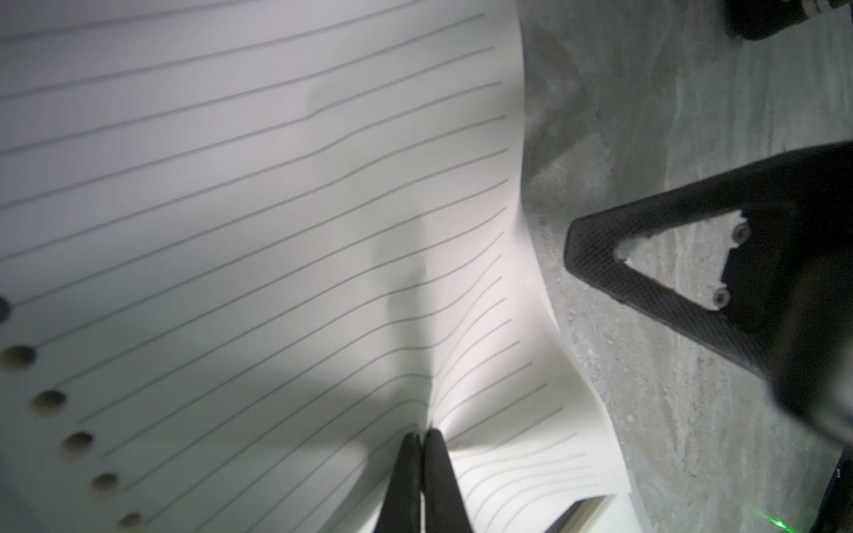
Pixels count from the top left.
1. If I'm looking through this camera, how far away is the lined notebook in centimetres?
Around 7.5 cm
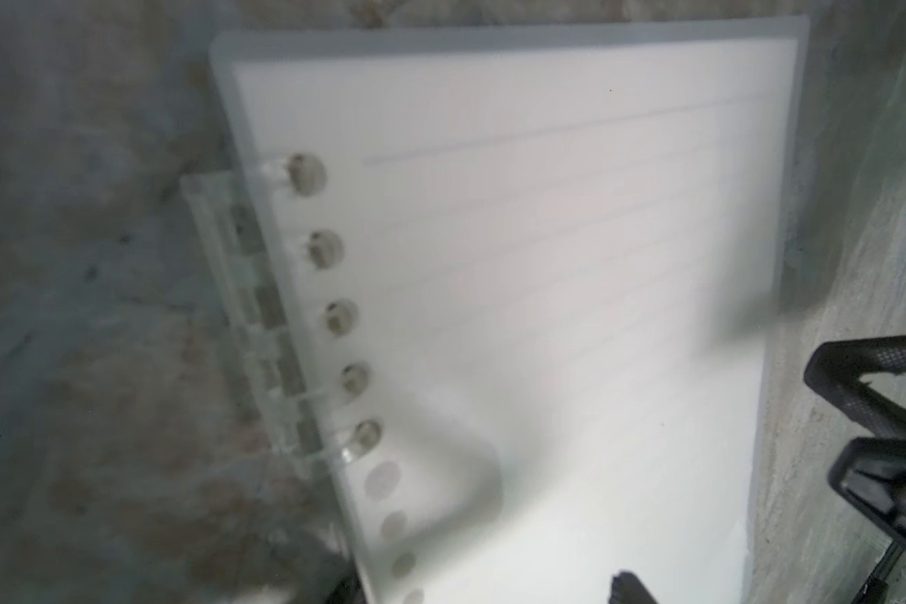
2. If I'm looking through this camera, how far away is the lined notebook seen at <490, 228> in centimetres?
Around 8.9 cm
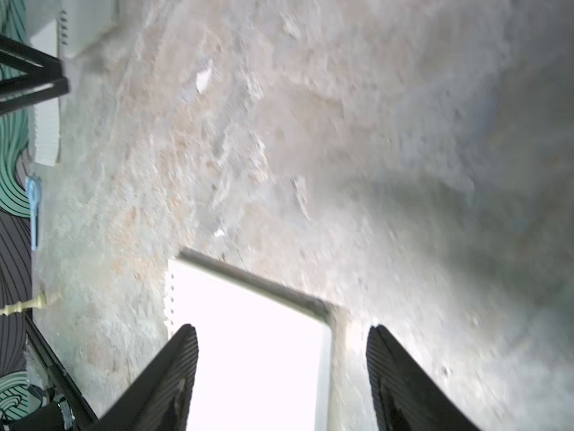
3. If I'm looking through this camera, how far away is the white-paged notebook seen at <261, 386> in centimetres?
Around 18.7 cm
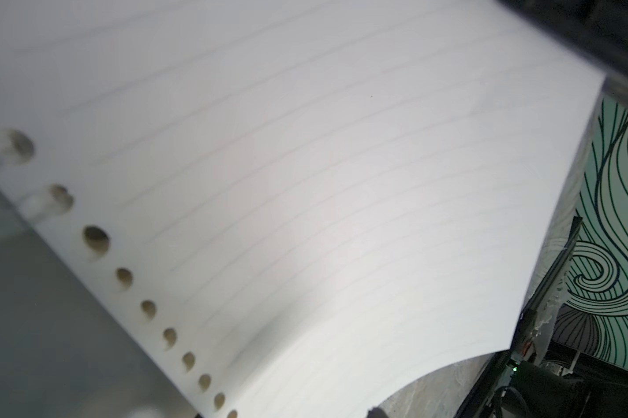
4. If I'm looking through this camera, how far away is the lined notebook in centimetres?
Around 8.6 cm
